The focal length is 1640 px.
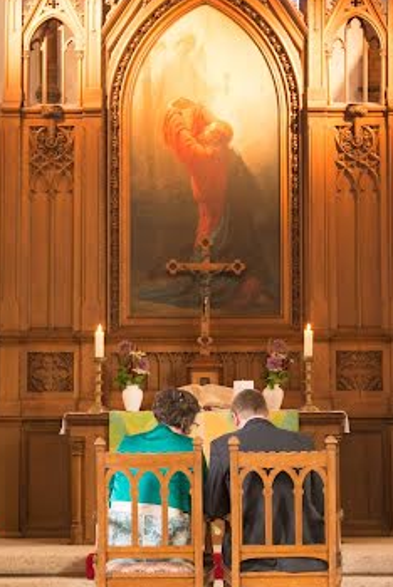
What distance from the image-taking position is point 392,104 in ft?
51.1

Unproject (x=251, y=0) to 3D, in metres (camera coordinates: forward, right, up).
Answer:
(16.05, 0.54, 2.87)

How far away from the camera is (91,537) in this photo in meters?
14.2

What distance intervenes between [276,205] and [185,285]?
3.87 ft

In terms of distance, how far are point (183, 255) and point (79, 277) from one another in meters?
1.08

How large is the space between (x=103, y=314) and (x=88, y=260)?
53 cm

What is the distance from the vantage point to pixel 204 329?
51.0 ft

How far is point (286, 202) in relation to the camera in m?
15.9

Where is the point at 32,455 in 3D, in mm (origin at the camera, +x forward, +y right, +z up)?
(15399, -1526, -1509)

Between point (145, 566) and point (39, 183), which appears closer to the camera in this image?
point (145, 566)

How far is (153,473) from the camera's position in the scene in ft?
32.4

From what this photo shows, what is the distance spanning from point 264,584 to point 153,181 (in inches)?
284

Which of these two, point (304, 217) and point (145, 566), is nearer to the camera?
point (145, 566)

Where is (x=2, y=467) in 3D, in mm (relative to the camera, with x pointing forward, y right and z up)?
(15326, -1798, -1610)

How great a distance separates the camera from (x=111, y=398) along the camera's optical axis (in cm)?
1564

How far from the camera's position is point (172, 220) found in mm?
15948

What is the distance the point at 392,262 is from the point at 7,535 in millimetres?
4383

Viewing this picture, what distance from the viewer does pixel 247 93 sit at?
16.1 metres

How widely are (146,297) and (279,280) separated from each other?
1292mm

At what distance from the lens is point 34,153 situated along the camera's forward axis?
1558 cm
